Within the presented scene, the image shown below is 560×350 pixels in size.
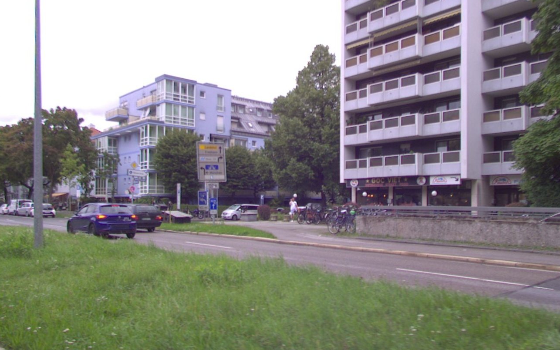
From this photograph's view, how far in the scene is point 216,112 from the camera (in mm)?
58605

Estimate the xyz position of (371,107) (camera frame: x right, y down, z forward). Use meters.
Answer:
(7.26, -5.22, 34.68)

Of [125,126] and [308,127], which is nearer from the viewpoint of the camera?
[308,127]

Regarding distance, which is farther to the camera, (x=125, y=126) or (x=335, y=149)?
(x=125, y=126)

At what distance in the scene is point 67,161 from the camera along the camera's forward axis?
4805cm

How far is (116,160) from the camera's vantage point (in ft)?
182

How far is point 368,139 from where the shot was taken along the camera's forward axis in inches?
1345

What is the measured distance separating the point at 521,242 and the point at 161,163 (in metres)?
41.4

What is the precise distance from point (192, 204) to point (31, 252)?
4349cm

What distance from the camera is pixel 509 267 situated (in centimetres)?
1046

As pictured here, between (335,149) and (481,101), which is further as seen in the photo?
(335,149)

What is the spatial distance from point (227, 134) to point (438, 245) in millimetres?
47718

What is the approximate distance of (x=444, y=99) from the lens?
31788 mm

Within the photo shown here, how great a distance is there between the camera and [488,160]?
29906mm

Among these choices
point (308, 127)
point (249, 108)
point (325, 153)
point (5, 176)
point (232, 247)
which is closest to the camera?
point (232, 247)

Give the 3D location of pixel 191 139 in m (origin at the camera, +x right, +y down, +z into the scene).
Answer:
(-10.42, -4.04, 51.41)

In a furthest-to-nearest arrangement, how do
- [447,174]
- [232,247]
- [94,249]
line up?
[447,174] > [232,247] > [94,249]

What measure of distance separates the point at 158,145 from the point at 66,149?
12.8m

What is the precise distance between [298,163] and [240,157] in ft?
41.8

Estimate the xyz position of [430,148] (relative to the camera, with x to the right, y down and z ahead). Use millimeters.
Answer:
(11333, -1932, 32605)

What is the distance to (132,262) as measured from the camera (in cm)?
962

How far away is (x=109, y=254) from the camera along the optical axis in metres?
10.4

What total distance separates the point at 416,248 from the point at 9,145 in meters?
58.8
